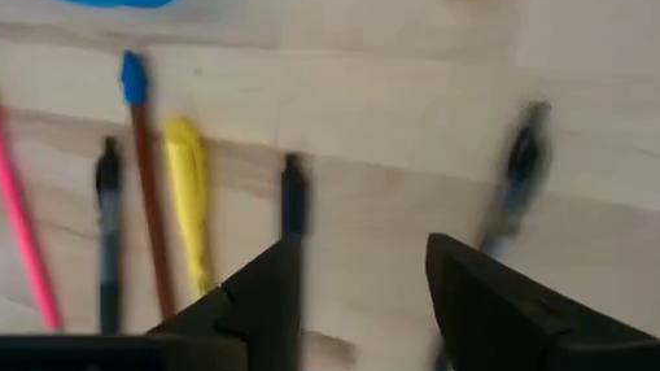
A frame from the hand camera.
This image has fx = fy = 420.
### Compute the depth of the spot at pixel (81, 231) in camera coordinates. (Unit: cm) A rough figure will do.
That's 24 cm.

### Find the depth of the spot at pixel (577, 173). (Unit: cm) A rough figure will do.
Roughly 16 cm from the viewpoint.

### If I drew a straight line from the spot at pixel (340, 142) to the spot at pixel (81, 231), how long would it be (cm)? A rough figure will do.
roughly 17 cm

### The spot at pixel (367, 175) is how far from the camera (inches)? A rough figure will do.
7 in.

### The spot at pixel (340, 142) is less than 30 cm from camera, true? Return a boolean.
true

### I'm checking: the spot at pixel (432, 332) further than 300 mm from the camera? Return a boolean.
false

